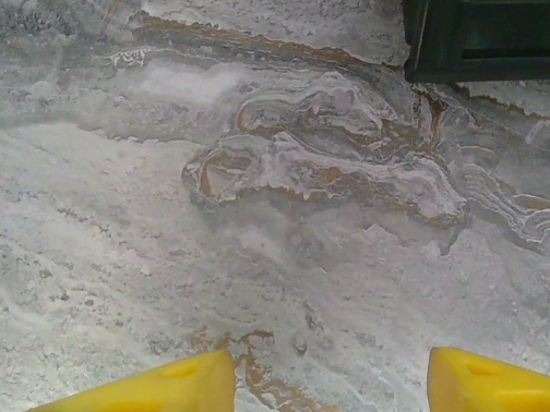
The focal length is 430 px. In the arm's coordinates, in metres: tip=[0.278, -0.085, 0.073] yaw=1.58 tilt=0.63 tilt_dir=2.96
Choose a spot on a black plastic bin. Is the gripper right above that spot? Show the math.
Black plastic bin: at (536, 26)
Spot straight below the gripper: (305, 340)
Gap right in the picture ≈ 0.068 m
Gap up in the picture ≈ 0.098 m
Picture right, in the arm's axes = (cos(yaw), sin(yaw)) = (cos(1.58), sin(1.58)) = (-0.009, 1.000)
Picture up, in the arm's axes = (-sin(yaw), cos(yaw)) = (-1.000, -0.009)
Move = gap right · picture right + gap up · picture up = 0.068 · (-0.009, 1.000) + 0.098 · (-1.000, -0.009) = (-0.099, 0.067) m
Target = tip + move = (0.278, -0.085) + (-0.099, 0.067) = (0.179, -0.018) m
Length of the move = √((-0.099)² + 0.067²) = 0.120 m
Lined up (within 0.02 m)? 0.120 ≥ 0.02, so no
